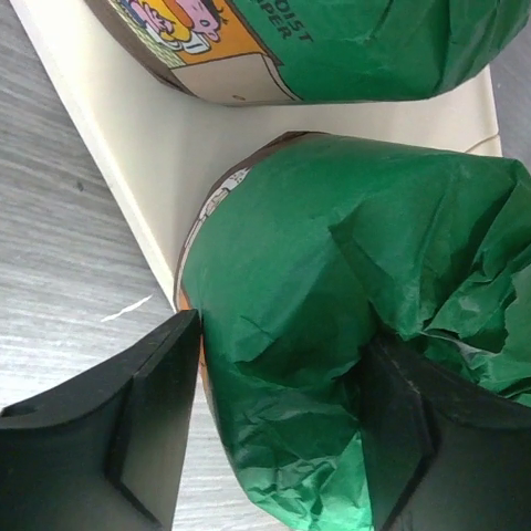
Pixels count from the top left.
- Is the horizontal gap from the crumpled green wrap at (366,310) to the right edge bigger than half the image width?
[A] yes
[B] no
- [B] no
- If a spotlight crossed the photo starting at the left edge, would it light the bottom board at (144,144) before or after lighting the centre?
[A] after
[B] before
- [B] before
